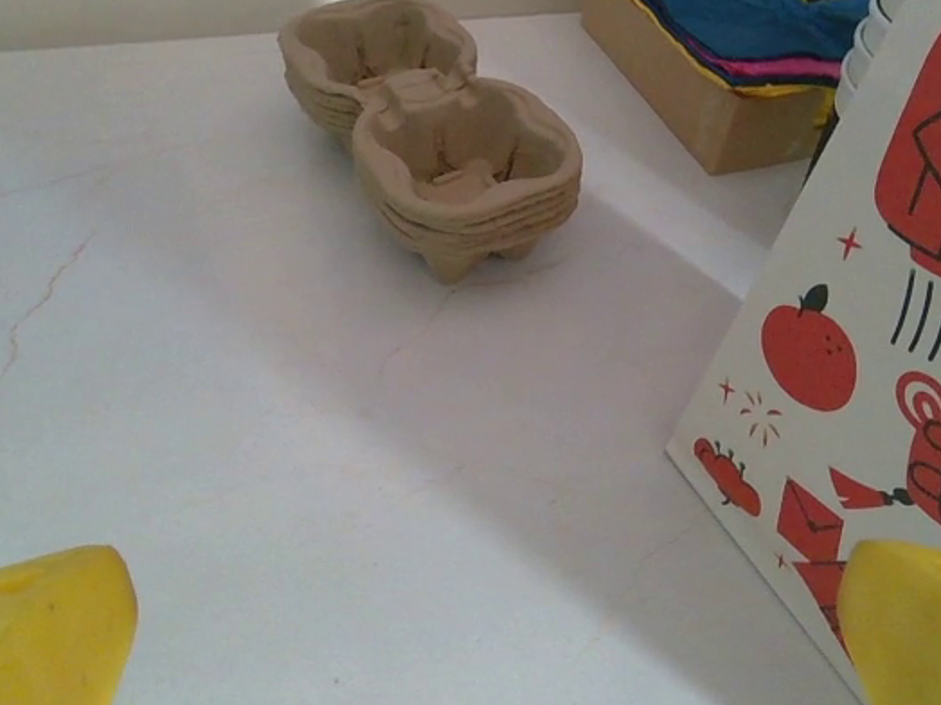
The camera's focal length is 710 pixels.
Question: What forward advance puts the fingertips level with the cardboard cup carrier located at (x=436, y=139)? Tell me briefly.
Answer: About 322 mm along the axis.

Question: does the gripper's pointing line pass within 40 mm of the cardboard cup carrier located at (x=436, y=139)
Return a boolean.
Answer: true

